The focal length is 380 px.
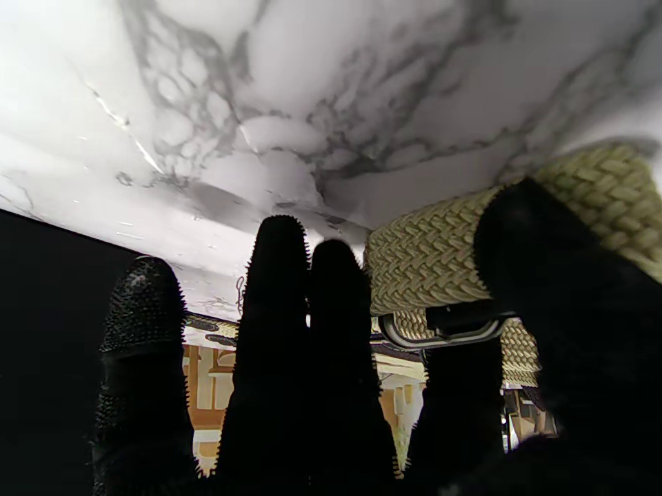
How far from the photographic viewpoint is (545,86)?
0.243 ft

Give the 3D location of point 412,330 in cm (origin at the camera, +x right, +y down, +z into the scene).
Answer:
(2.6, 2.6, 11.8)

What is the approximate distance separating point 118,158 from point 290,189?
0.163ft

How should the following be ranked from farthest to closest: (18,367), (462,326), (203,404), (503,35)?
1. (203,404)
2. (18,367)
3. (462,326)
4. (503,35)

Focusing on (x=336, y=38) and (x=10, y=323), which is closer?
(x=336, y=38)

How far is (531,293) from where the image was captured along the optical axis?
66 millimetres

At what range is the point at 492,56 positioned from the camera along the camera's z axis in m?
0.069

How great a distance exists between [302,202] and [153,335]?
5.9 centimetres

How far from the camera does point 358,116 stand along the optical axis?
87 mm

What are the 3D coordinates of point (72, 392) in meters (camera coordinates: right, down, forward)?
(-0.104, 0.058, 0.153)

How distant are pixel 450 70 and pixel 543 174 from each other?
0.043 m

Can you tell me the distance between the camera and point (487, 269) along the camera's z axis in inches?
2.99

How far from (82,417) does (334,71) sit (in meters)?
0.165

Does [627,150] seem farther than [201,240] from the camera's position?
No

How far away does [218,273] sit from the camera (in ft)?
0.667

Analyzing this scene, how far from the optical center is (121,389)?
98 mm

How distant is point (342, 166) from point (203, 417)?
0.644m

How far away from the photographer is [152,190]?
0.126 m

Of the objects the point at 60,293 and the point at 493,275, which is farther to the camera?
the point at 60,293

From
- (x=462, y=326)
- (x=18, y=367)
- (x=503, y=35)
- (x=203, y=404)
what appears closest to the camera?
(x=503, y=35)

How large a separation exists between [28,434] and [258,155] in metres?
0.138

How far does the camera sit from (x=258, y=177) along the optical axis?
11.4cm

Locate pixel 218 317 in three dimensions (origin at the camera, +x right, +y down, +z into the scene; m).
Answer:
(-0.095, 0.059, 0.320)
